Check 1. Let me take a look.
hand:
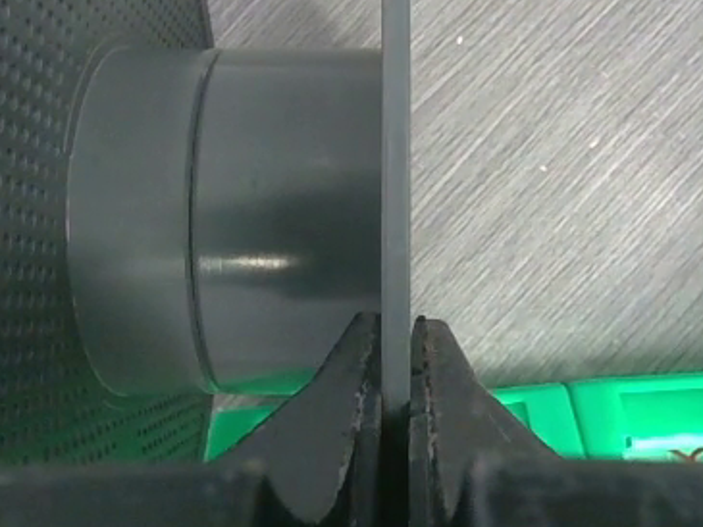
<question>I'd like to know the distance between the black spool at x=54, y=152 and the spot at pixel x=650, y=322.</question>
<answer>22.9 centimeters.</answer>
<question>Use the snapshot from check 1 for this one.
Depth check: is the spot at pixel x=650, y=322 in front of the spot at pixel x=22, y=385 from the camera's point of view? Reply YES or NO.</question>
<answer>NO.</answer>
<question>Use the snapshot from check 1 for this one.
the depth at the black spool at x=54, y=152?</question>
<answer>16.2 centimeters.</answer>
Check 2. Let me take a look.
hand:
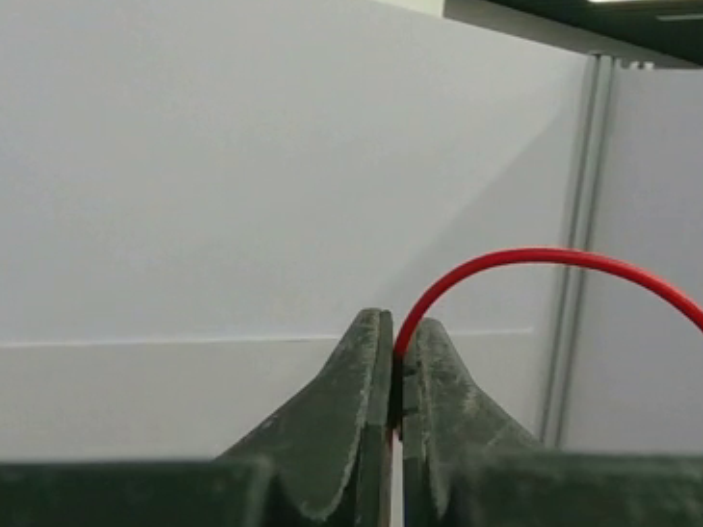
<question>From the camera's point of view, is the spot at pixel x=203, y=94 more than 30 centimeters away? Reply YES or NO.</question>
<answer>YES.</answer>
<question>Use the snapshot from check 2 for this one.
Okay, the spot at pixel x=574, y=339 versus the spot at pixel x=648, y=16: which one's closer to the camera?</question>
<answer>The spot at pixel x=574, y=339.</answer>
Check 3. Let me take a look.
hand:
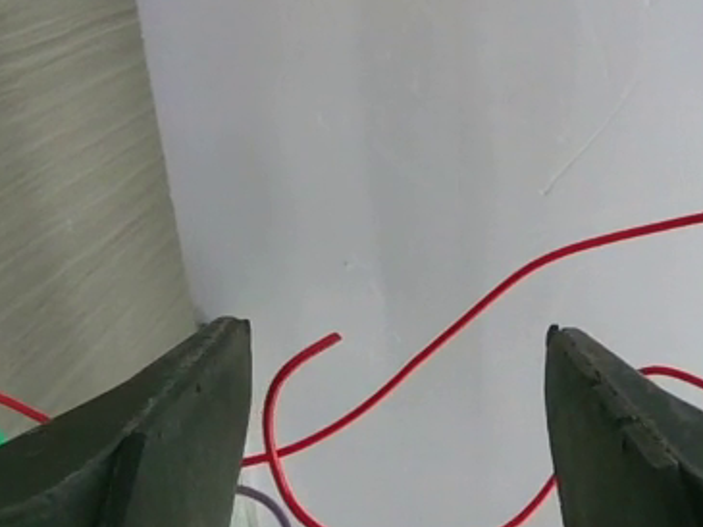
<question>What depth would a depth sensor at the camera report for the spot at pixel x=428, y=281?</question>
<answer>72.4 centimeters.</answer>
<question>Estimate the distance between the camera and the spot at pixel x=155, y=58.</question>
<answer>68.9 centimeters.</answer>
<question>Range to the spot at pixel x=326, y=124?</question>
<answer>68.2 centimeters.</answer>
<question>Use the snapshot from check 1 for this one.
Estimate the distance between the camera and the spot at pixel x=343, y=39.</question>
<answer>31.3 centimeters.</answer>
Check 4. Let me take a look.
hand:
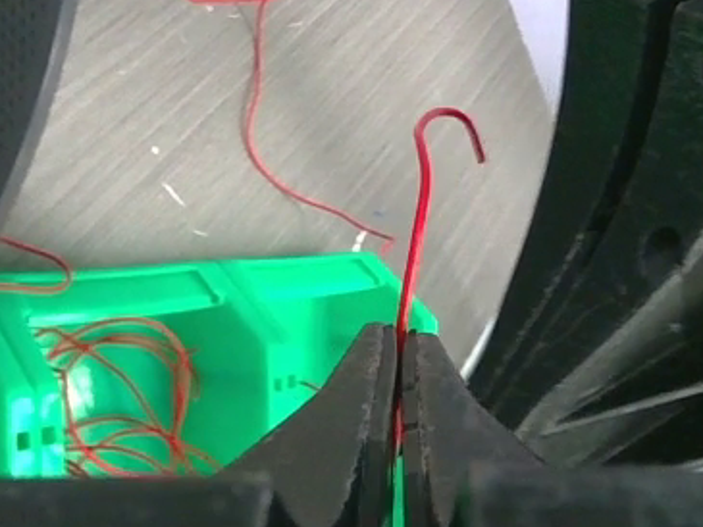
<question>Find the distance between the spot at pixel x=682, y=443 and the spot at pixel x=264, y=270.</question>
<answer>29.1 centimeters.</answer>
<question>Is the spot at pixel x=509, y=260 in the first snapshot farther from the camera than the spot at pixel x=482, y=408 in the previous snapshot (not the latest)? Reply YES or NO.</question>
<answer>NO.</answer>
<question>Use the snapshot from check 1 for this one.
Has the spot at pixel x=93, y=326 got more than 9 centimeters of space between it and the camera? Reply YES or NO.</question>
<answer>YES.</answer>
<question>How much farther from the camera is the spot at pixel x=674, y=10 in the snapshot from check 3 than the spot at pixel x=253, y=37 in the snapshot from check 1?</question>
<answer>27.0 centimeters.</answer>
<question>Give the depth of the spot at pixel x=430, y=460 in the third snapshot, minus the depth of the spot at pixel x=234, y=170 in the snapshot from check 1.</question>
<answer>64.0 centimeters.</answer>
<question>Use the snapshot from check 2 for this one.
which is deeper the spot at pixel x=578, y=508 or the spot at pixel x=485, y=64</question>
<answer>The spot at pixel x=485, y=64.</answer>
